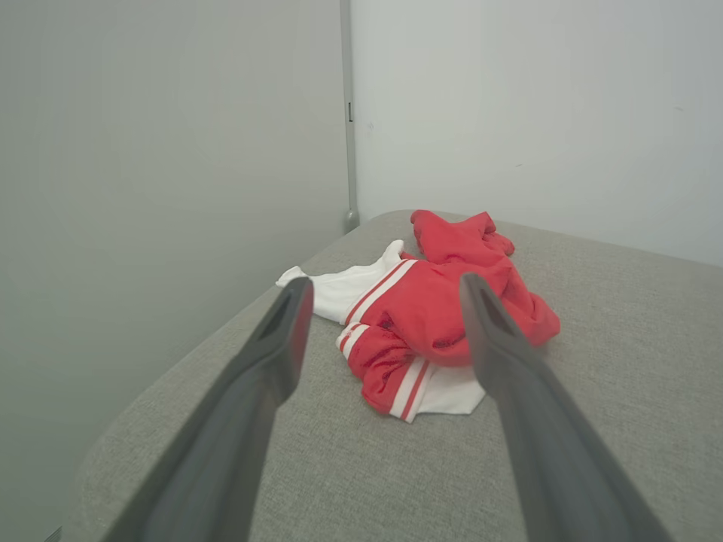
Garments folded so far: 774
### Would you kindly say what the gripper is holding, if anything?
Nothing; it appears to be empty

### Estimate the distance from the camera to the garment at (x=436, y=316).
About 244 mm

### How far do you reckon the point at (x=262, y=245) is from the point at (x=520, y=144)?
About 479 mm

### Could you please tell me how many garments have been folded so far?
774 garments

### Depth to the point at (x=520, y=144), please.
About 612 mm

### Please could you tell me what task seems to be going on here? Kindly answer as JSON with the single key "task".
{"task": "handling a crumpled garment, possibly to pick it up or fold it"}

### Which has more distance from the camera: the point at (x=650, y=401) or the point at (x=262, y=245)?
The point at (x=262, y=245)

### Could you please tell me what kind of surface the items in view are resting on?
A grey, fabric-like surface

